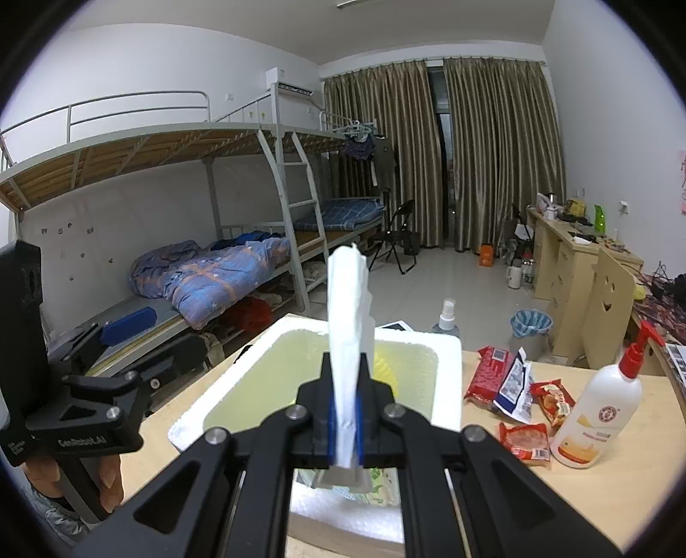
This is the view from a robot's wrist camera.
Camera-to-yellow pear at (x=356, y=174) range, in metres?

I can't see the yellow pear here.

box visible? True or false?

true

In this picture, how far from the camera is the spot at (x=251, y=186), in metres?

roughly 2.65 meters

